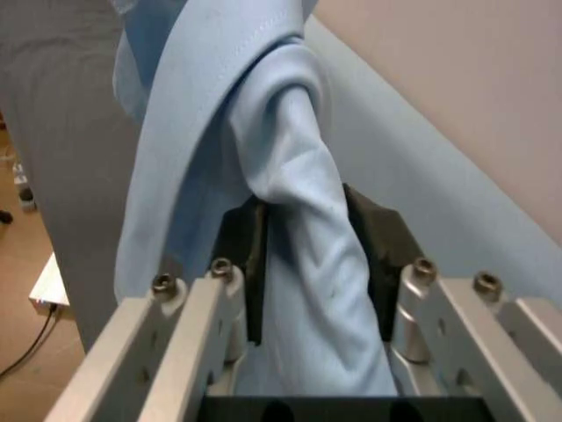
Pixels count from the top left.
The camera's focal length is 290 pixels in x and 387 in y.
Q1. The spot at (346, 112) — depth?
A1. From the lens, the spot at (346, 112) is about 0.718m away.

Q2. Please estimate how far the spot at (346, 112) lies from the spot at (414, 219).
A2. The spot at (346, 112) and the spot at (414, 219) are 0.255m apart.

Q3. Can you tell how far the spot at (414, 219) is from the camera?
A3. In camera coordinates, the spot at (414, 219) has a depth of 0.647m.

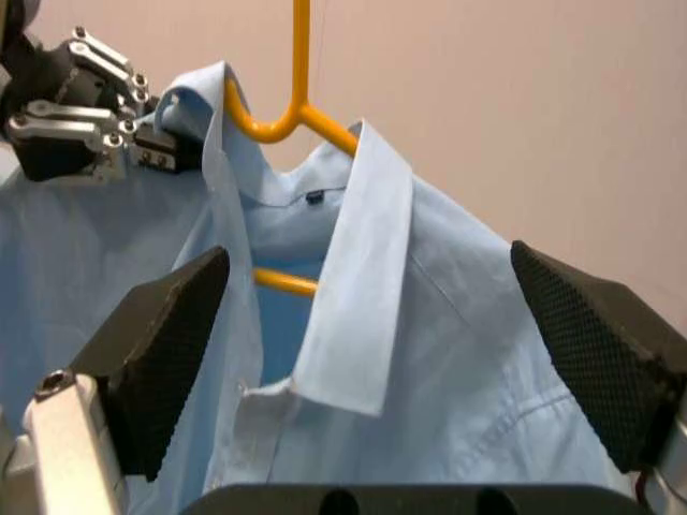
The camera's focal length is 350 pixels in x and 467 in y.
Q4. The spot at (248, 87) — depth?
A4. From the lens, the spot at (248, 87) is about 0.713m away.

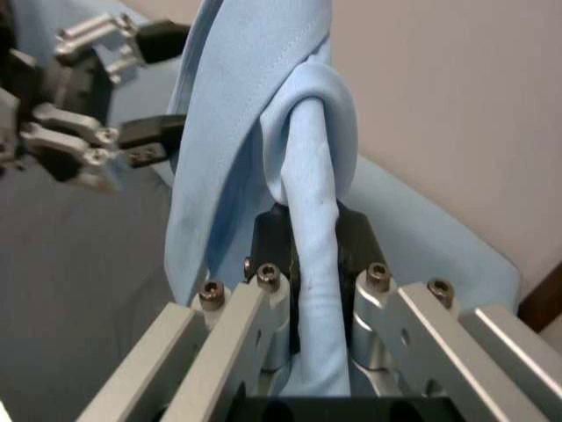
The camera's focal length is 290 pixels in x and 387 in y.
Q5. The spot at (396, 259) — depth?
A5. From the lens, the spot at (396, 259) is about 0.666m away.

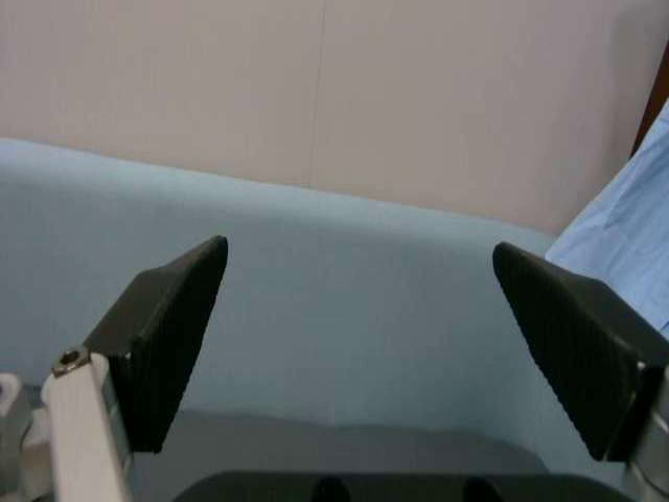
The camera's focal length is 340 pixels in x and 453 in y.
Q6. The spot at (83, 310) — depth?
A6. From the lens, the spot at (83, 310) is about 0.683m away.

